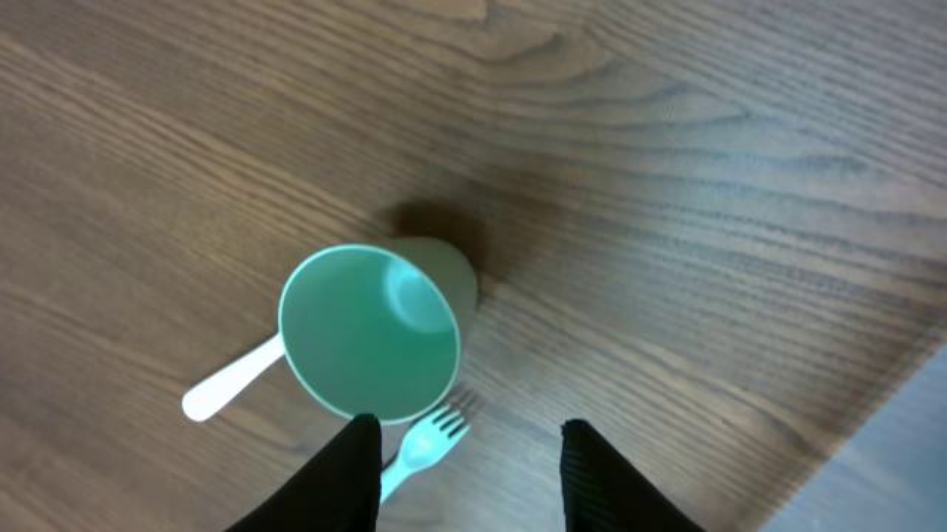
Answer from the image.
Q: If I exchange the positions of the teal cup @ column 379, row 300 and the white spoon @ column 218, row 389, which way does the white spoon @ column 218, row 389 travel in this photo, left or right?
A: Right
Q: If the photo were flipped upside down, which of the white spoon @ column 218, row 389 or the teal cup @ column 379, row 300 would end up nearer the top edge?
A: The white spoon
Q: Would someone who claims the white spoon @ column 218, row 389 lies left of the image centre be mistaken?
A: No
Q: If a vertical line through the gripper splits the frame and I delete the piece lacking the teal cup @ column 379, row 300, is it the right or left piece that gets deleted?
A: Right
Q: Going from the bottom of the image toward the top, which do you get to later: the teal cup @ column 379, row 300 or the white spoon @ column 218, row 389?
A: The teal cup
